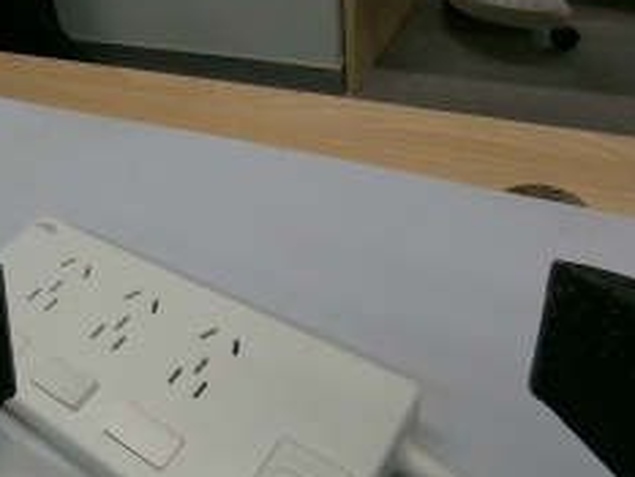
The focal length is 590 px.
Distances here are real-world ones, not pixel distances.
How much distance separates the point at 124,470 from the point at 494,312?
17.1 centimetres

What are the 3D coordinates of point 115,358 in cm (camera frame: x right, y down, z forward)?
(-8.3, 4.9, 23.3)

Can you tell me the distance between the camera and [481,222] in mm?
317

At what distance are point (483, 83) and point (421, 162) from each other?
1216 millimetres

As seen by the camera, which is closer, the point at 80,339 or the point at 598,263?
the point at 80,339

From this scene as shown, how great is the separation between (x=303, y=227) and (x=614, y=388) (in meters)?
0.24

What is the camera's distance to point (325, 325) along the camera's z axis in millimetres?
273

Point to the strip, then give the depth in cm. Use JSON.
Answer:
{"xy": [189, 382], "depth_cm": 22.4}

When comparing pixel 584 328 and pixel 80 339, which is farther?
pixel 80 339

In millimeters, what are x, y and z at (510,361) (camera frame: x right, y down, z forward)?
(78, 50, 257)

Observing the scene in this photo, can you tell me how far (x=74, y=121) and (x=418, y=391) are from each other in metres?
0.32

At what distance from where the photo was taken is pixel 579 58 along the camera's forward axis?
156.4cm

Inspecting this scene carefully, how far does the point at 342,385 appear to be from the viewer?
0.22 meters

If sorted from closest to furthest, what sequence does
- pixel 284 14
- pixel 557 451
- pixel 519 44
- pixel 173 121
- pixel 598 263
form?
1. pixel 557 451
2. pixel 598 263
3. pixel 173 121
4. pixel 284 14
5. pixel 519 44

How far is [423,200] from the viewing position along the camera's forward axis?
33.2cm

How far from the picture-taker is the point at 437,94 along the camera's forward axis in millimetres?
1495

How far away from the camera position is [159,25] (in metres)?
1.51

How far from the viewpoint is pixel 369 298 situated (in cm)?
28.4
